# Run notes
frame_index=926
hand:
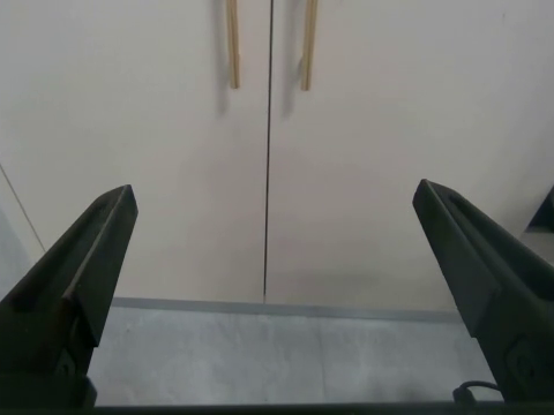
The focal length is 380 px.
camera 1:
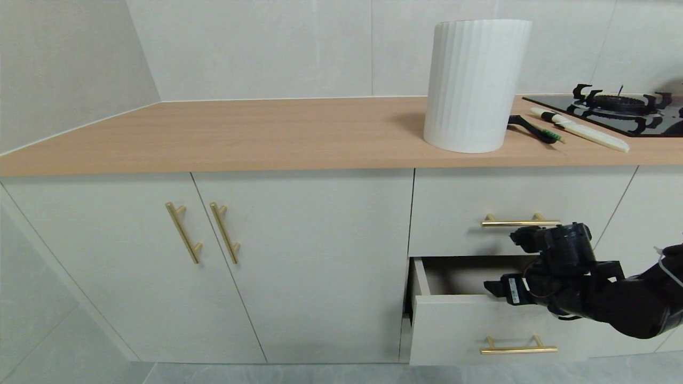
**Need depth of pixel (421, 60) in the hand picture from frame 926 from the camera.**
It's 438 millimetres away.

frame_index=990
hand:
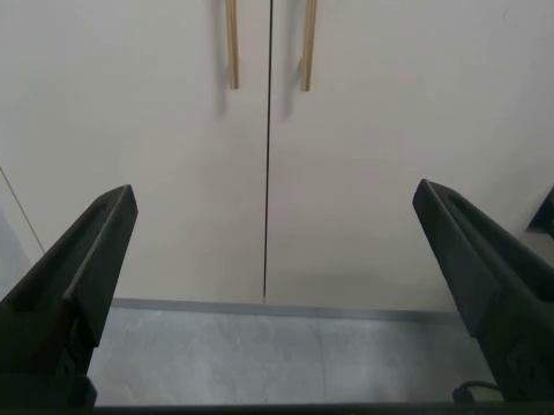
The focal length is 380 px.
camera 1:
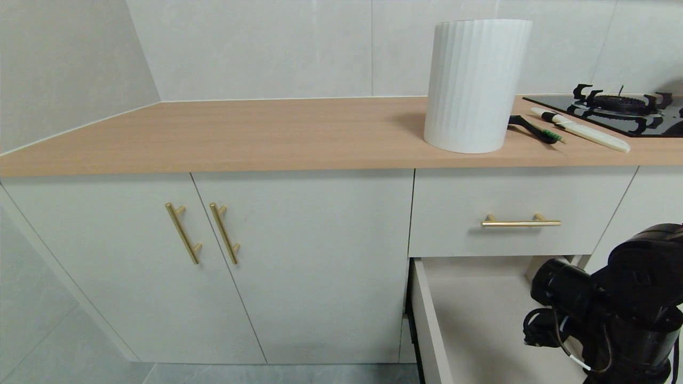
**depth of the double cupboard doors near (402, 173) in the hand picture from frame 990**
Maybe 540 millimetres.

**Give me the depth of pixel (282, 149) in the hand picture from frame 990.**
Somewhere near 509 millimetres.

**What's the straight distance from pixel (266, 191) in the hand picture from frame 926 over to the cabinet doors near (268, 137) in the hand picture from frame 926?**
Best guess: 91 millimetres.

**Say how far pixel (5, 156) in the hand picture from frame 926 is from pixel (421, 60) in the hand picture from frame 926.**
That's roughly 569 millimetres.

